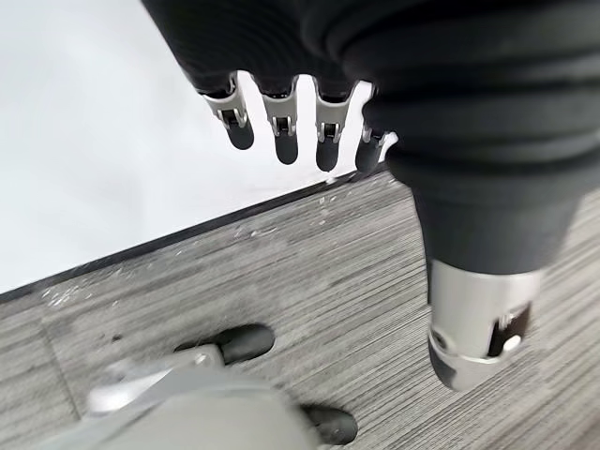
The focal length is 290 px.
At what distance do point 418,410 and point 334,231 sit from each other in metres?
0.429

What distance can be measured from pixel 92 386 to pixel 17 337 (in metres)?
0.147

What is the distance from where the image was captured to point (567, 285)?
0.798 m

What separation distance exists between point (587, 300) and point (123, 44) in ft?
3.679

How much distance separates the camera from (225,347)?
1.817 feet

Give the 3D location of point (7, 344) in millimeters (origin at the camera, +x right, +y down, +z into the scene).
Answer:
(-498, 170, 483)

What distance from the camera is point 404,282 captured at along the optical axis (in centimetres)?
67.6

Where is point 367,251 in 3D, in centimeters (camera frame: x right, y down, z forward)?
(13.6, 2.2, 66.3)

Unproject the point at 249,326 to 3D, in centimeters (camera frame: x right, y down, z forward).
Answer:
(-11.3, 16.6, 57.7)

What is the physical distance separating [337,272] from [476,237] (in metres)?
0.577

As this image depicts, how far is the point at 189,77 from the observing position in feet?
0.296

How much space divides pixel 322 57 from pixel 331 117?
0.265 ft

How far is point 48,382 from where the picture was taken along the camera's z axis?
19.27 inches

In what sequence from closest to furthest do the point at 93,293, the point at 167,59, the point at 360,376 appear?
the point at 167,59 → the point at 93,293 → the point at 360,376

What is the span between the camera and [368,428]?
0.606 m

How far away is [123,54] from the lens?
0.552 ft

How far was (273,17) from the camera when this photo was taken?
0.063 meters

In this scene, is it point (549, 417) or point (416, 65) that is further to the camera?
point (549, 417)

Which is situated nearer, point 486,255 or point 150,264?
point 486,255

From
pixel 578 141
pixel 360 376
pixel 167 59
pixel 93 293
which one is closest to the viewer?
pixel 578 141

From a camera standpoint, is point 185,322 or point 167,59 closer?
point 167,59

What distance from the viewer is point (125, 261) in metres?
0.542

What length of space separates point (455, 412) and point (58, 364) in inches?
31.01
